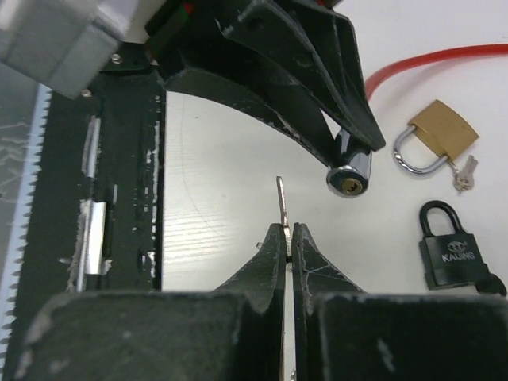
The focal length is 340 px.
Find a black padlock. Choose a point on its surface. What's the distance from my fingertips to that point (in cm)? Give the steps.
Where the fingertips would meet: at (290, 230), depth ~ 15.0 cm
Black padlock: at (456, 267), depth ~ 31.5 cm
Forward = object depth - fingertip depth = 31.5 - 15.0 = 16.5 cm
Right of the fingertips ~ 15.0 cm
Down from the fingertips ~ 5.3 cm
Straight-line distance = sqrt(forward**2 + right**2 + down**2) = sqrt(16.5**2 + 15.0**2 + 5.3**2) = 22.9 cm
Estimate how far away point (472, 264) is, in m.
0.317
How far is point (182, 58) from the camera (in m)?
0.148
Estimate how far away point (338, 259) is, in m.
0.334
